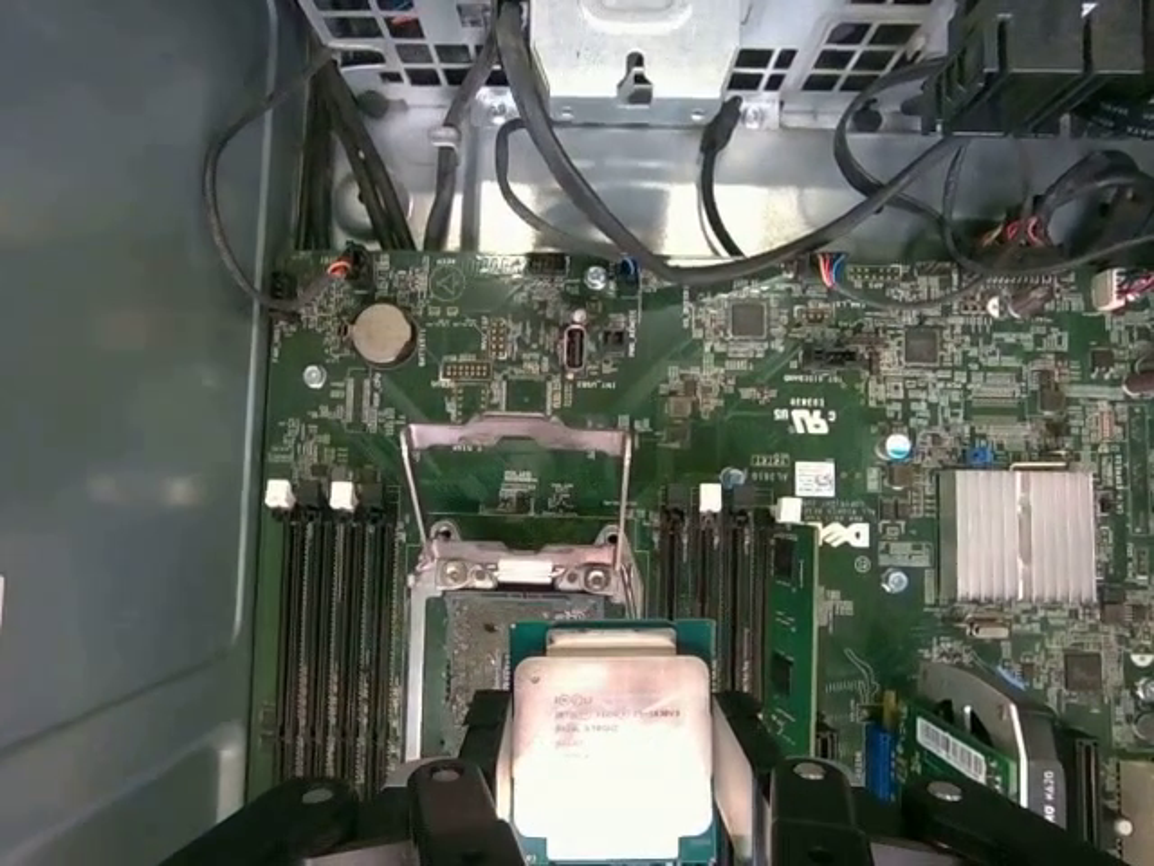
Suppose two grippers wait at opposite side edges of the image. Which one, left or right, has the shorter reach to the green motherboard located at 783,396?
a. right
b. left
Answer: a. right
Is it false that the silver heatsink sits left of the photo's centre?
a. yes
b. no
Answer: a. yes
